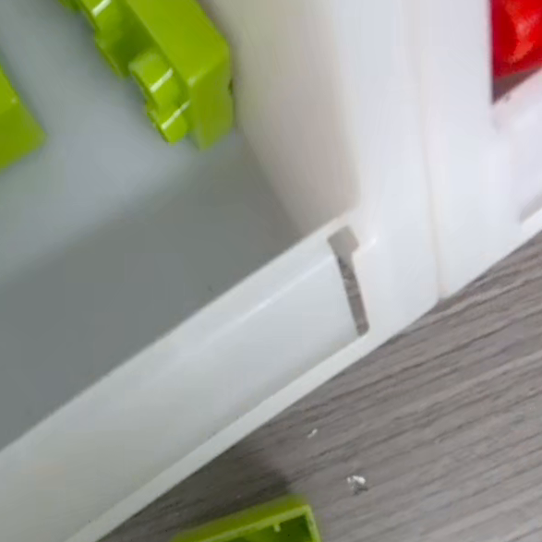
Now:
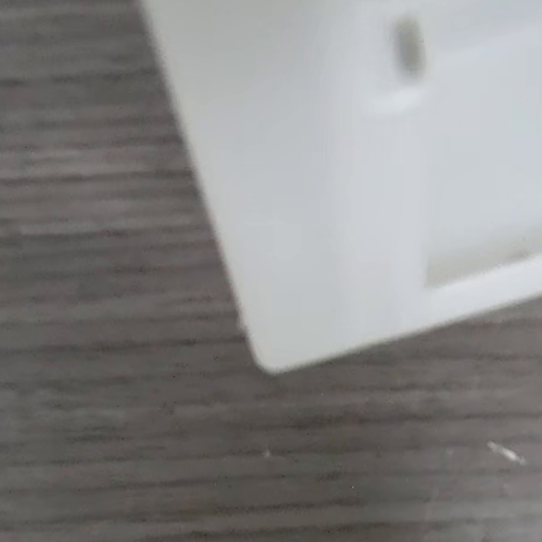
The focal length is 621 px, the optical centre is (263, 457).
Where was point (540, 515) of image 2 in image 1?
out of view
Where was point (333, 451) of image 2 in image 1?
out of view
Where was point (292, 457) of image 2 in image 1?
out of view
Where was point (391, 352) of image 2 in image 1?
out of view
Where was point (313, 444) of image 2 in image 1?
out of view
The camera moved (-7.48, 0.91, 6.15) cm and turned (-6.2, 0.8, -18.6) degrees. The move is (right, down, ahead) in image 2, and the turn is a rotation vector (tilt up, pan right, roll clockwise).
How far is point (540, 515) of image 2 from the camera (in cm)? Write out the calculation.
Match in image 1: out of view, so can't triangulate
Depth ≈ 9.2 cm
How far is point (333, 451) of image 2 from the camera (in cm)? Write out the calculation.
Match in image 1: out of view, so can't triangulate
Depth ≈ 9.0 cm
